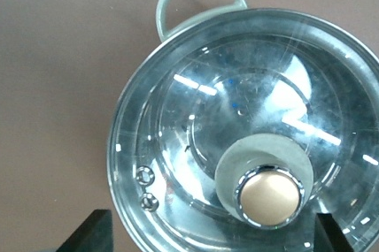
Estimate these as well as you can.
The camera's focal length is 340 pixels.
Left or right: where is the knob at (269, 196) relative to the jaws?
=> right
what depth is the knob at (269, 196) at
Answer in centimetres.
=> approximately 21.4cm
